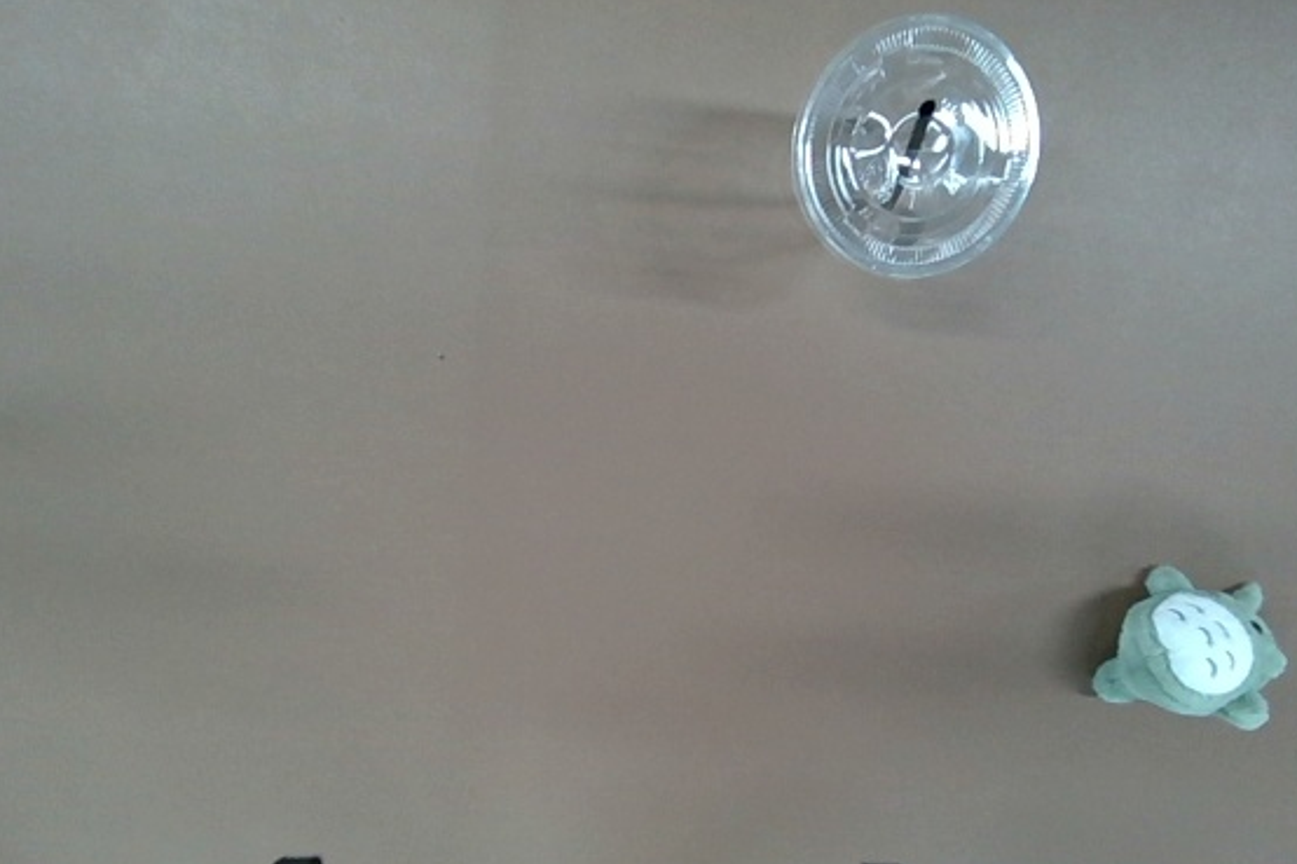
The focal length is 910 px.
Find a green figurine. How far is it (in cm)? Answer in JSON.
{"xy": [1199, 656], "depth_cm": 52.4}
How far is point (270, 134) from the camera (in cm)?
48.4
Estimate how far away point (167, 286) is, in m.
0.508
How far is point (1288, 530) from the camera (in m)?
0.568
